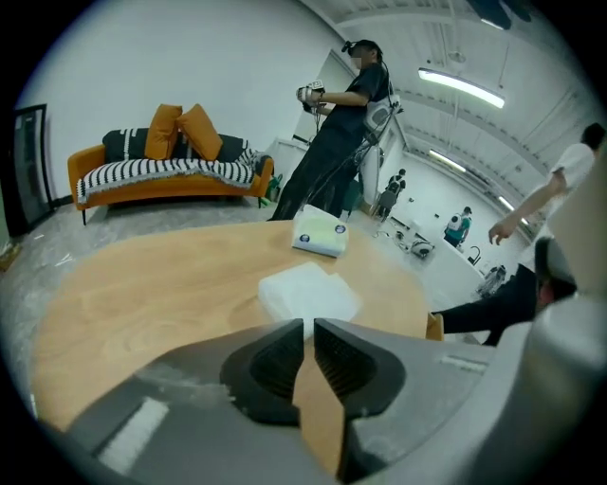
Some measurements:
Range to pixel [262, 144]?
5.0 feet

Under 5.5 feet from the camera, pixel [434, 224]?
No

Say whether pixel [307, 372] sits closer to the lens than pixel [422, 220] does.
Yes

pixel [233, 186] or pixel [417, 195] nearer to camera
Pixel [233, 186]

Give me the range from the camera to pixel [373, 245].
1.8 feet

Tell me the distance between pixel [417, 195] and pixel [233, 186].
16.8 feet

